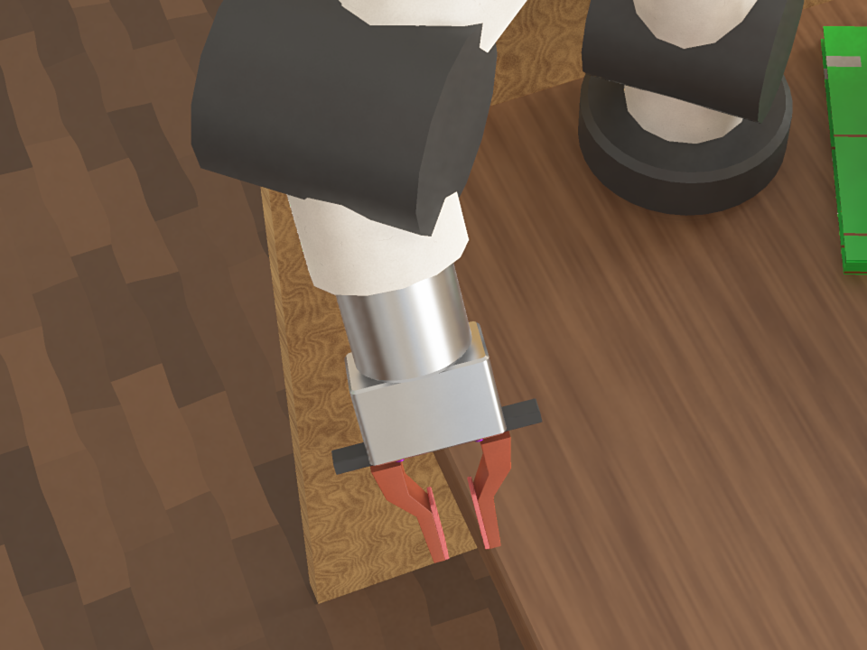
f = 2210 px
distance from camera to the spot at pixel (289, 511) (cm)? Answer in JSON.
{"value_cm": 177.0}
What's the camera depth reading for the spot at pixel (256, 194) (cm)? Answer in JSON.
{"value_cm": 195.9}
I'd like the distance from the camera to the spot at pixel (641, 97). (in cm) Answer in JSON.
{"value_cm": 115.0}
